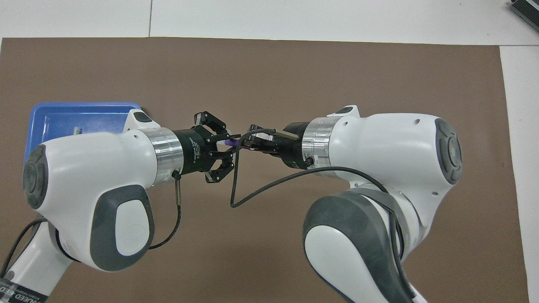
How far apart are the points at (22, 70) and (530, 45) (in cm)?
164.0
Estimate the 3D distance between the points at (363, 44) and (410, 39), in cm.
15.5
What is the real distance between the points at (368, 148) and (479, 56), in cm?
87.9
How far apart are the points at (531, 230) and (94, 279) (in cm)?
127.6
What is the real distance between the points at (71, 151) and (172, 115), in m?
0.588
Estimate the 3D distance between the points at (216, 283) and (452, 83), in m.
0.954
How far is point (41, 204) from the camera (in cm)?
30.9
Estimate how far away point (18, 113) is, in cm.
89.3
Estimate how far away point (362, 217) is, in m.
0.281
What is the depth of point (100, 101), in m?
0.891
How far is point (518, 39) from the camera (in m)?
0.939
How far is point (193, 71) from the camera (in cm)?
92.3
